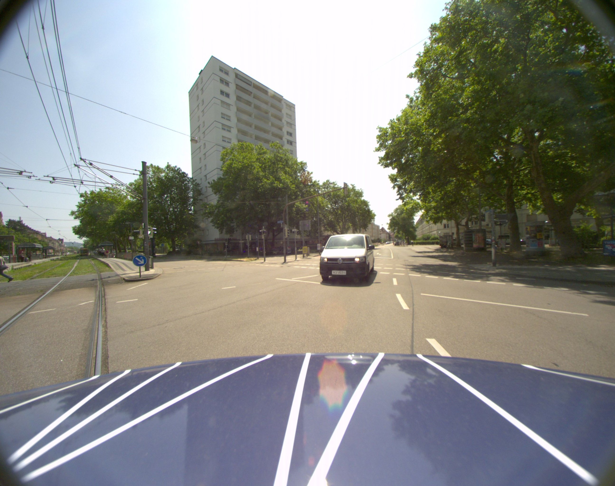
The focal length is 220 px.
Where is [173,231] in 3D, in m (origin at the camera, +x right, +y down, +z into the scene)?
(-31.92, -3.21, 50.86)

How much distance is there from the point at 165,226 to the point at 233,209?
2332cm

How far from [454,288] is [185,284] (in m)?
11.1

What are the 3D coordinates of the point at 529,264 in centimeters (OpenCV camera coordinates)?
(1462, 130, 1429)

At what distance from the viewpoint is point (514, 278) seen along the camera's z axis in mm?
9682

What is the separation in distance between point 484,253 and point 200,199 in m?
58.0

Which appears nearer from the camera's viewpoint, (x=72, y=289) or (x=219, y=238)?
(x=72, y=289)

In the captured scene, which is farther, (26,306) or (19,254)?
(19,254)

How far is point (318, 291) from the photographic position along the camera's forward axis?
25.0 ft

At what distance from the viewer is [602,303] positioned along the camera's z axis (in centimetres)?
587

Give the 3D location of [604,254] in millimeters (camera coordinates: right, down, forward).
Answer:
(16159, 525, 11813)

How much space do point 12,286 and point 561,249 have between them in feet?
105

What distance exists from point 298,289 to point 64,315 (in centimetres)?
657

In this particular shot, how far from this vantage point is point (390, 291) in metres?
7.44

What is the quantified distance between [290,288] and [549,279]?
11.0 metres

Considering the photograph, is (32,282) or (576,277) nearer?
(576,277)

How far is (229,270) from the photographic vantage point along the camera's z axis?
49.0ft

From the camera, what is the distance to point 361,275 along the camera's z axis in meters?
8.10

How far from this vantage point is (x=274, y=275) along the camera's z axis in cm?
1172

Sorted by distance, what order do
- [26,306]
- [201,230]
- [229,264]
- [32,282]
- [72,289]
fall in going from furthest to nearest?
[201,230] → [229,264] → [32,282] → [72,289] → [26,306]

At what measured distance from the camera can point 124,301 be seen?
7.24 metres

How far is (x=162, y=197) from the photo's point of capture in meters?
47.2

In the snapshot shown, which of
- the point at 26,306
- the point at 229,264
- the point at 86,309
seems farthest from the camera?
the point at 229,264
